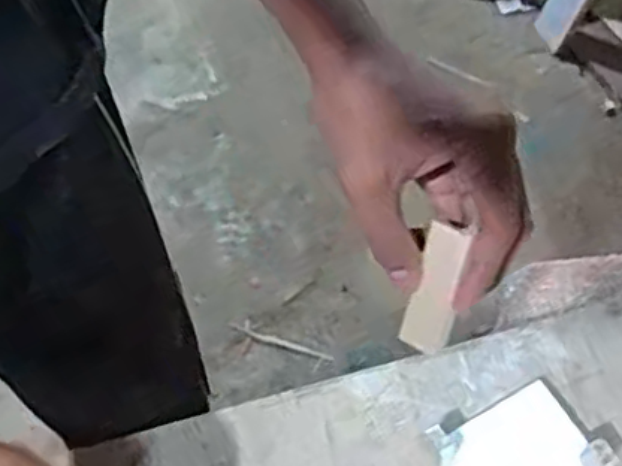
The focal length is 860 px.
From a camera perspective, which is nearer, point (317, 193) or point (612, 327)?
point (612, 327)

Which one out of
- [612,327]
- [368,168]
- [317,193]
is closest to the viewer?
[368,168]

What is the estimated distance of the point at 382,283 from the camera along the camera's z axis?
145.3 cm

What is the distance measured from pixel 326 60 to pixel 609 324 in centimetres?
29.0

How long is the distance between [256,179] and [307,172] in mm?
91

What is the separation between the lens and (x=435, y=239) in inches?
16.44

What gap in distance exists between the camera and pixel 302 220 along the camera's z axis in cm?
152.9

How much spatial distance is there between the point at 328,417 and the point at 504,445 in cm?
11.6

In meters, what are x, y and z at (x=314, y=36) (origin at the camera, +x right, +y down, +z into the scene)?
(0.004, -0.091, 0.408)

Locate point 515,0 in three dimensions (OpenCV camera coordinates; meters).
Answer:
(0.430, -0.481, 1.765)

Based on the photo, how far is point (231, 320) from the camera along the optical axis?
1409 millimetres

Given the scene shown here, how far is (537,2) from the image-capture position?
1.73m

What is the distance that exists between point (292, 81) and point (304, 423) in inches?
49.10

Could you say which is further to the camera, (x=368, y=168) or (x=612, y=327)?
(x=612, y=327)

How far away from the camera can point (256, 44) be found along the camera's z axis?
176.0cm

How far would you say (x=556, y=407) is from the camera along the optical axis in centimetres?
51.5

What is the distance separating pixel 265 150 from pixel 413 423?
1112mm

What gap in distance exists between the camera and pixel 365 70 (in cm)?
39.9

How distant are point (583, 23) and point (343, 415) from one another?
4.520ft

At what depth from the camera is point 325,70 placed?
0.41 m

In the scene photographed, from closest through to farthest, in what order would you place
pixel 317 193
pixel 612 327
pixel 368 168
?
pixel 368 168 < pixel 612 327 < pixel 317 193

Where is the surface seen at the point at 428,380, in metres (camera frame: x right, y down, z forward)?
(0.079, 0.097, 0.554)
